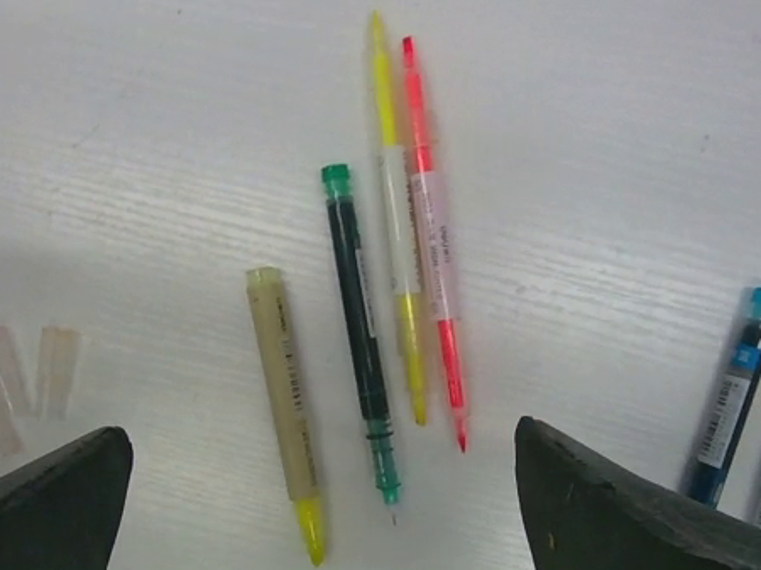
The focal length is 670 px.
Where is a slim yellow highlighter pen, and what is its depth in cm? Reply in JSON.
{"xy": [266, 293], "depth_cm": 22.8}
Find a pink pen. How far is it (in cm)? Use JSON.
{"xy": [432, 217], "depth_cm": 21.8}
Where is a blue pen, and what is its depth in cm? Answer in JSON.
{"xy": [739, 383], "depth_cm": 20.9}
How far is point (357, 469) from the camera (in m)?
0.232
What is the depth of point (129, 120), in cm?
22.9
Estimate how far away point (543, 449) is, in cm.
12.8
